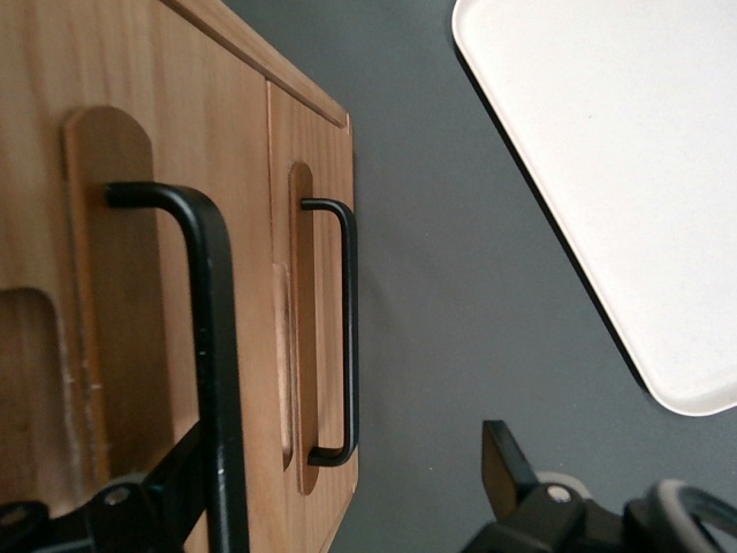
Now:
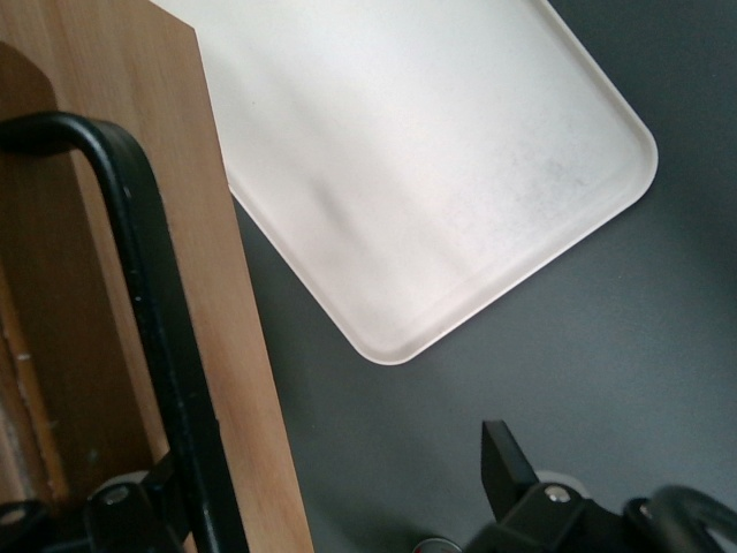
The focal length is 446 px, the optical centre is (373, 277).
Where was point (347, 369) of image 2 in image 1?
[627, 410]
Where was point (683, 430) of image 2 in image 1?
out of view
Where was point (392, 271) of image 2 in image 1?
[713, 316]
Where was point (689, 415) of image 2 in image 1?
out of view
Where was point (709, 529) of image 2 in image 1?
on the gripper
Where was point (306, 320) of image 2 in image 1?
[594, 352]
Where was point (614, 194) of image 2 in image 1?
out of view
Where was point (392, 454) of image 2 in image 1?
hidden
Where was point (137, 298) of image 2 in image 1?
on the gripper
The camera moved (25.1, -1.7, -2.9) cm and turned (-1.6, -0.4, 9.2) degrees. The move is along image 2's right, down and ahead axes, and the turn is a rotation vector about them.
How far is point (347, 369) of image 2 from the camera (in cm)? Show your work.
Match in image 1: (627, 410)
Lens distortion: small
With the camera's turn undone = (627, 410) rotated by (1.6, 0.4, -9.2) degrees = (646, 355)
Disparity in x = 646 − 347 = 299 px
Pixels from centre = 646 − 373 = 273 px
Depth = (focal length × move right − pixels from centre × move ahead) ÷ disparity = (446 × 25.1 − 273 × (-2.9)) ÷ 299 = (11194.6 − (-791.7)) ÷ 299 = 11986.3 ÷ 299 = 40.1 cm
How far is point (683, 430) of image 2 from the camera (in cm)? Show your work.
Match in image 1: out of view, so can't triangulate
Estimated depth ≈ 34.5 cm
